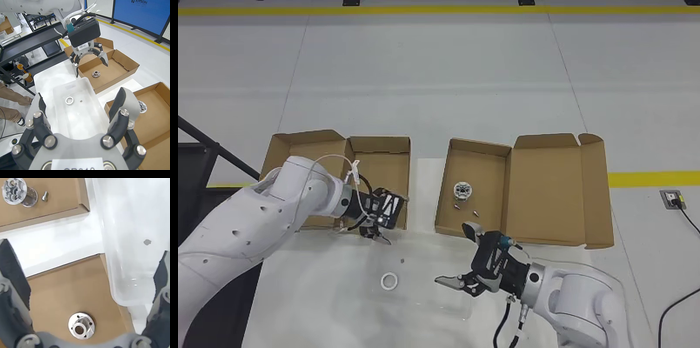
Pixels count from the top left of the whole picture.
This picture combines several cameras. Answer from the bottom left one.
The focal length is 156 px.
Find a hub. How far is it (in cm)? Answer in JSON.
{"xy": [82, 325], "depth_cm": 31.1}
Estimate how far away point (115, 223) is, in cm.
31.3
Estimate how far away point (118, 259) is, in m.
0.31
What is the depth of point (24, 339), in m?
0.06
